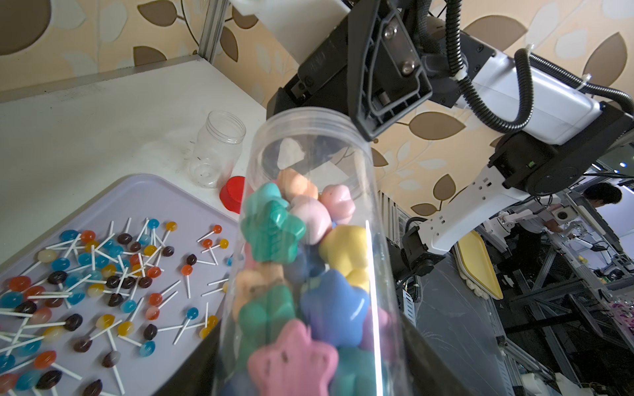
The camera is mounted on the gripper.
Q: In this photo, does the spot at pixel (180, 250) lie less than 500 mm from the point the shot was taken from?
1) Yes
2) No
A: 1
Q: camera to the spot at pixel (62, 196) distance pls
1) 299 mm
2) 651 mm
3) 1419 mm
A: 1
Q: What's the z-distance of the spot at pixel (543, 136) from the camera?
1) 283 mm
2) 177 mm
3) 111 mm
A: 1
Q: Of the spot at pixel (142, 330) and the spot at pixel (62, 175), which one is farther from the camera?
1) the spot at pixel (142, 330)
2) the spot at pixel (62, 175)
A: 2
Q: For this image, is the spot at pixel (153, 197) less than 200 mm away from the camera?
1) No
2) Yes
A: 1
